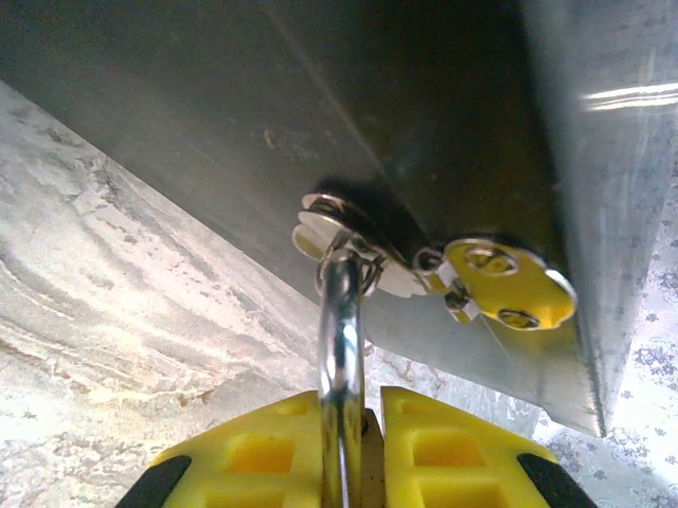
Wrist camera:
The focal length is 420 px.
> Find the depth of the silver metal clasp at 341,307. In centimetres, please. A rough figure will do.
The depth is 6 centimetres.
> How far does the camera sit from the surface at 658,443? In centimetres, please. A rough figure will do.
Close to 54 centimetres.
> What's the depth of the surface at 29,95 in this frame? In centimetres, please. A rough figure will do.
That's 8 centimetres.
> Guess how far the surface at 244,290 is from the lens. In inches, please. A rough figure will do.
Roughly 5 inches.
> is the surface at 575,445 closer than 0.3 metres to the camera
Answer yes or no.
no
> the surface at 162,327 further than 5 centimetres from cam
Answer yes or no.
yes
